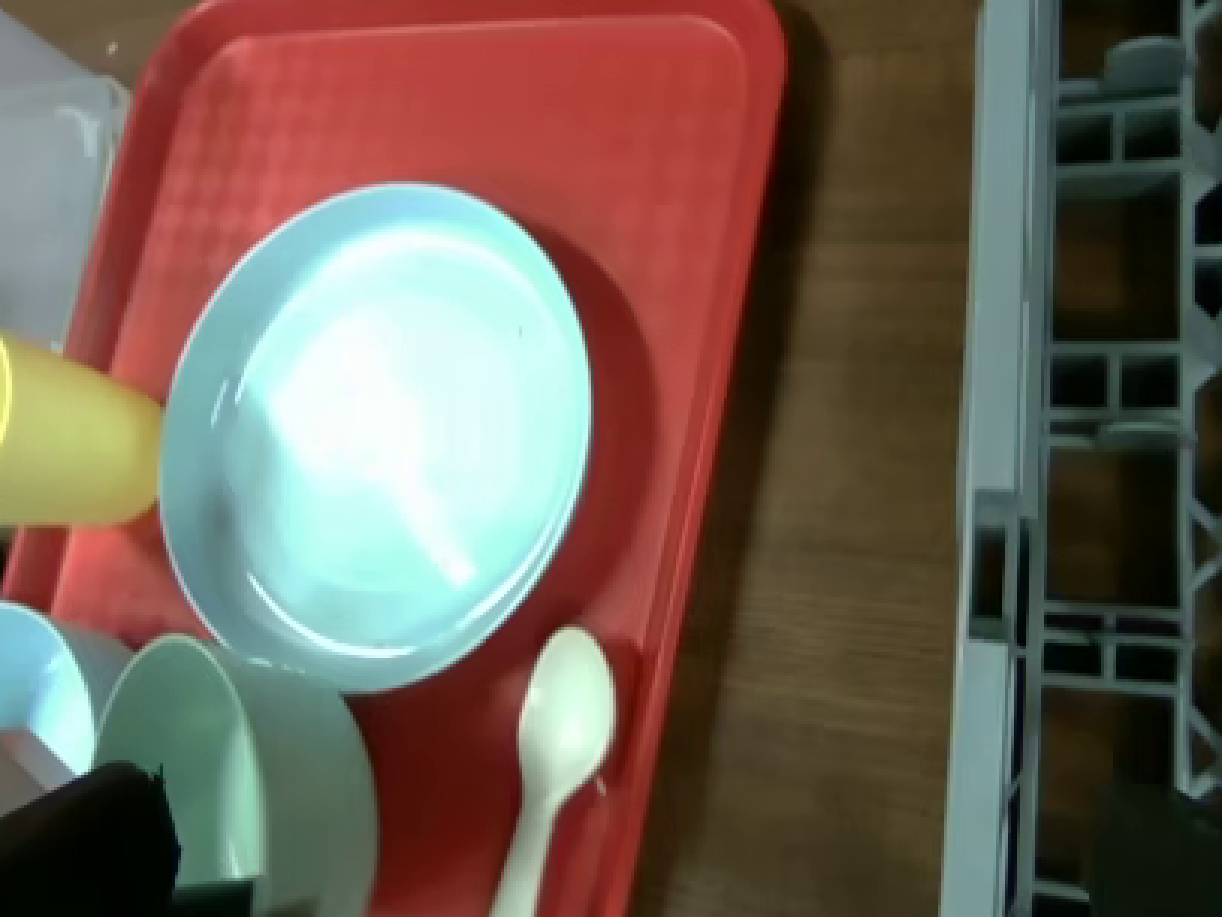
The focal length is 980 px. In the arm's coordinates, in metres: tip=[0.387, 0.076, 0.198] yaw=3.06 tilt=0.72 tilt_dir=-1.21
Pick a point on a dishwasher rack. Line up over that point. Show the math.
Dishwasher rack: at (1117, 137)
Going straight down, the gripper lands at: (872, 716)
Offset right in the picture ≈ 0.077 m
Offset up in the picture ≈ 0.158 m
Picture right, in the arm's axes = (cos(yaw), sin(yaw)) = (cos(3.06), sin(3.06)) = (-0.997, 0.082)
Picture up, in the arm's axes = (-sin(yaw), cos(yaw)) = (-0.082, -0.997)
Move = offset right × picture right + offset up × picture up = 0.077 × (-0.997, 0.082) + 0.158 × (-0.082, -0.997) = (-0.090, -0.151) m
Target = tip + move = (0.387, 0.076) + (-0.090, -0.151) = (0.297, -0.075) m
Length of the move = √((-0.090)² + (-0.151)²) = 0.176 m
Lined up to begin with (within 0.02 m)? 0.176 ≥ 0.02, so no
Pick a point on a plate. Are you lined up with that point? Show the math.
Plate: at (378, 399)
Going straight down, the gripper lands at: (872, 716)
Offset right in the picture ≈ -0.176 m
Offset up in the picture ≈ 0.111 m
Picture right, in the arm's axes = (cos(yaw), sin(yaw)) = (cos(3.06), sin(3.06)) = (-0.997, 0.082)
Picture up, in the arm's axes = (-sin(yaw), cos(yaw)) = (-0.082, -0.997)
Move = offset right × picture right + offset up × picture up = -0.176 × (-0.997, 0.082) + 0.111 × (-0.082, -0.997) = (0.166, -0.125) m
Target = tip + move = (0.387, 0.076) + (0.166, -0.125) = (0.553, -0.049) m
Length of the move = √(0.166² + (-0.125)²) = 0.208 m
Lined up (within 0.02 m)? 0.208 ≥ 0.02, so no
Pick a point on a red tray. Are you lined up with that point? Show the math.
Red tray: at (565, 92)
Going straight down, the gripper lands at: (872, 716)
Offset right in the picture ≈ -0.101 m
Offset up in the picture ≈ 0.222 m
Picture right, in the arm's axes = (cos(yaw), sin(yaw)) = (cos(3.06), sin(3.06)) = (-0.997, 0.082)
Picture up, in the arm's axes = (-sin(yaw), cos(yaw)) = (-0.082, -0.997)
Move = offset right × picture right + offset up × picture up = -0.101 × (-0.997, 0.082) + 0.222 × (-0.082, -0.997) = (0.082, -0.230) m
Target = tip + move = (0.387, 0.076) + (0.082, -0.230) = (0.469, -0.154) m
Length of the move = √(0.082² + (-0.230)²) = 0.244 m
Lined up (within 0.02 m)? 0.244 ≥ 0.02, so no
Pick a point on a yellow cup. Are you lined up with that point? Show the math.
Yellow cup: at (10, 438)
Going straight down, the gripper lands at: (872, 716)
Offset right in the picture ≈ -0.270 m
Offset up in the picture ≈ 0.086 m
Picture right, in the arm's axes = (cos(yaw), sin(yaw)) = (cos(3.06), sin(3.06)) = (-0.997, 0.082)
Picture up, in the arm's axes = (-sin(yaw), cos(yaw)) = (-0.082, -0.997)
Move = offset right × picture right + offset up × picture up = -0.270 × (-0.997, 0.082) + 0.086 × (-0.082, -0.997) = (0.262, -0.108) m
Target = tip + move = (0.387, 0.076) + (0.262, -0.108) = (0.649, -0.032) m
Length of the move = √(0.262² + (-0.108)²) = 0.283 m
Lined up (within 0.02 m)? 0.283 ≥ 0.02, so no
